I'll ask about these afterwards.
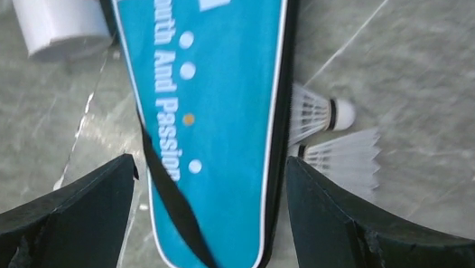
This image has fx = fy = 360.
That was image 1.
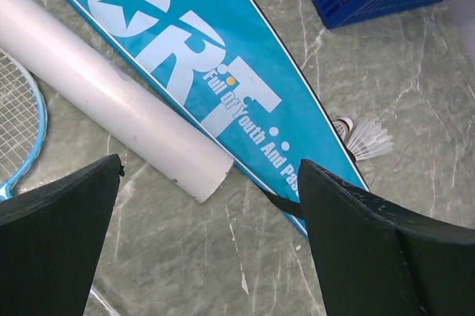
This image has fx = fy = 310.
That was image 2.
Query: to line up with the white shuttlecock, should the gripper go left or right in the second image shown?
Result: right
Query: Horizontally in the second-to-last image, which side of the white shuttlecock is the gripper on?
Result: left
